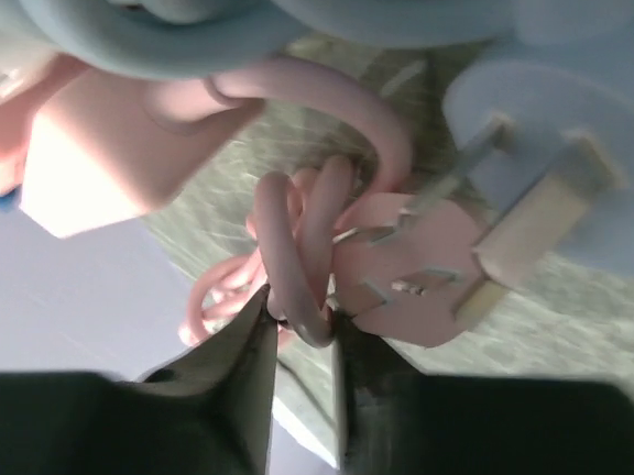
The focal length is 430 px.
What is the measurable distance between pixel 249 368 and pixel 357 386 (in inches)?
1.14

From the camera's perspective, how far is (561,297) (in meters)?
0.11

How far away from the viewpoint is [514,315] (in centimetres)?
12.7

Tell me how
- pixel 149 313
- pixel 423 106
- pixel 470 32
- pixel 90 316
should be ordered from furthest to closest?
pixel 149 313 → pixel 90 316 → pixel 423 106 → pixel 470 32

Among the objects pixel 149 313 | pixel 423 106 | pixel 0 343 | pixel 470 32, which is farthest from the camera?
pixel 149 313

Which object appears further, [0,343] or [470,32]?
[0,343]

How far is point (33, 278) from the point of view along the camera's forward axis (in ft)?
0.93

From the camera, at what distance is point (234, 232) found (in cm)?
21.7

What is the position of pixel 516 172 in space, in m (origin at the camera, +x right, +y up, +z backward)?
(0.028, 0.009, -0.061)

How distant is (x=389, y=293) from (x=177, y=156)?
60 millimetres

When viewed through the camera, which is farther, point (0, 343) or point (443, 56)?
point (0, 343)

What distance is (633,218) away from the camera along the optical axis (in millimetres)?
49

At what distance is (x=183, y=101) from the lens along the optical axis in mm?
85

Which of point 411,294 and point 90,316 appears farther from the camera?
point 90,316

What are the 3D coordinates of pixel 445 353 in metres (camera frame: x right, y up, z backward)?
(0.053, -0.048, -0.176)

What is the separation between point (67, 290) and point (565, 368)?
1.006 ft

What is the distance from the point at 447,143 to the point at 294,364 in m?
0.32

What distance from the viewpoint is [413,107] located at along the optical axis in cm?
9.3

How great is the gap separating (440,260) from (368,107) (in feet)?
0.13

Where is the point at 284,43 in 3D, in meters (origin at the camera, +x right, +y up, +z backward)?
(-0.005, 0.029, -0.064)

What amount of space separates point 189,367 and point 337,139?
0.226 ft

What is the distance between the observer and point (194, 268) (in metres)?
0.33

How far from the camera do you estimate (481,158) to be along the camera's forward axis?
0.06 meters
